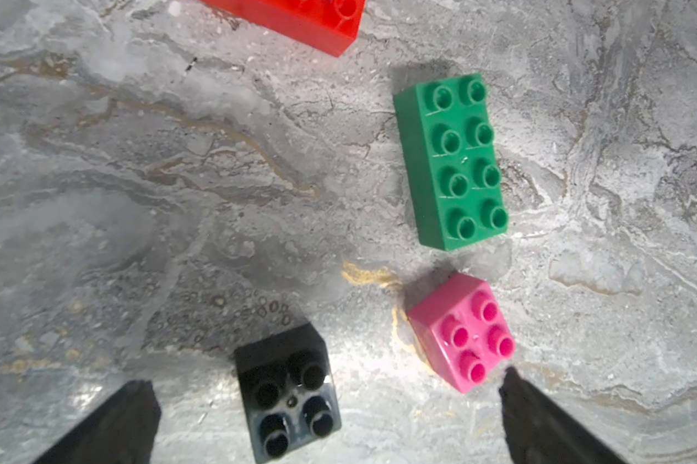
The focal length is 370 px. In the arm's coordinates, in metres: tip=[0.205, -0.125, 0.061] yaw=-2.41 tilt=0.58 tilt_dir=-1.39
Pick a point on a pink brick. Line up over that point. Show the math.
Pink brick: at (457, 322)
Where the gripper would land: (299, 355)
Error right in the picture ≈ 0.063 m
Error up in the picture ≈ 0.005 m
Picture right, in the arm's axes = (cos(yaw), sin(yaw)) = (cos(-2.41), sin(-2.41)) = (-0.744, -0.668)
Picture up, in the arm's axes = (-sin(yaw), cos(yaw)) = (0.668, -0.744)
Move = error right × picture right + error up × picture up = 0.063 × (-0.744, -0.668) + 0.005 × (0.668, -0.744) = (-0.044, -0.046) m
Target = tip + move = (0.205, -0.125) + (-0.044, -0.046) = (0.161, -0.171) m
Distance to move = √((-0.044)² + (-0.046)²) = 0.064 m
Already lined up (within 0.02 m)? 0.064 ≥ 0.02, so no
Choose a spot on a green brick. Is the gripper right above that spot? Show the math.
Green brick: at (442, 109)
Where the gripper would land: (299, 355)
Error right in the picture ≈ 0.056 m
Error up in the picture ≈ 0.082 m
Picture right, in the arm's axes = (cos(yaw), sin(yaw)) = (cos(-2.41), sin(-2.41)) = (-0.744, -0.668)
Picture up, in the arm's axes = (-sin(yaw), cos(yaw)) = (0.668, -0.744)
Move = error right × picture right + error up × picture up = 0.056 × (-0.744, -0.668) + 0.082 × (0.668, -0.744) = (0.013, -0.098) m
Target = tip + move = (0.205, -0.125) + (0.013, -0.098) = (0.218, -0.223) m
Distance to move = √(0.013² + (-0.098)²) = 0.099 m
Lined up (within 0.02 m)? 0.099 ≥ 0.02, so no
